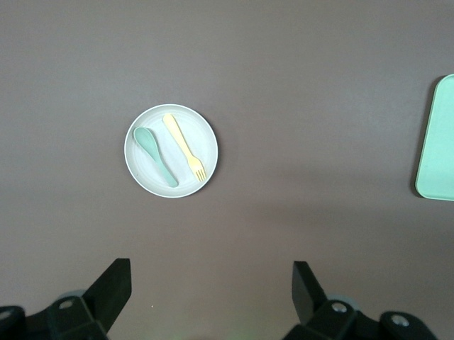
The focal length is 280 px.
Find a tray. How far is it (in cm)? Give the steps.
Pixel: (437, 138)
Edges: (434, 90), (434, 199)
Size in pixels = 199 - 90 = 109 px
Actual size ≈ 23.6 cm
Distance from the camera = focal length * actual size / size in pixels = 280 * 23.6 / 109 = 60.6 cm
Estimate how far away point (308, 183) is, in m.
0.611
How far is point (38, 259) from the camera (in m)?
0.644
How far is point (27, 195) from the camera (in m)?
0.622
